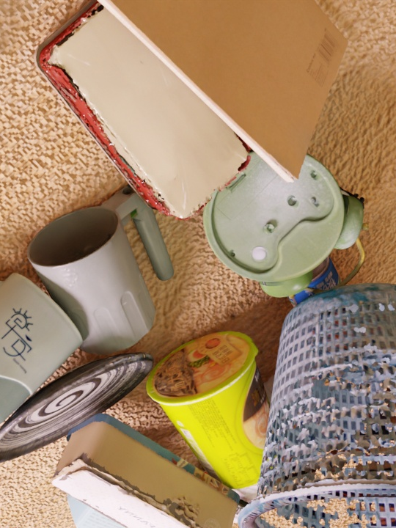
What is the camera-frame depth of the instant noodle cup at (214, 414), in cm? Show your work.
Edge pixels: (241, 332), (241, 494)
Actual size across the line of sight ≈ 15.8 cm
Size in the image = 494 - 332 = 162 px
Focal length ≈ 670 px
Distance = focal length * actual size / size in the image = 670 * 15.8 / 162 = 65.3 cm
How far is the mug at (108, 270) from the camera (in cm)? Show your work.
Edge pixels: (64, 214), (141, 339)
Actual size across the line of sight ≈ 12.9 cm
Size in the image = sqrt((141 - 64)^2 + (339 - 214)^2) = 147 px
Distance = focal length * actual size / size in the image = 670 * 12.9 / 147 = 58.8 cm
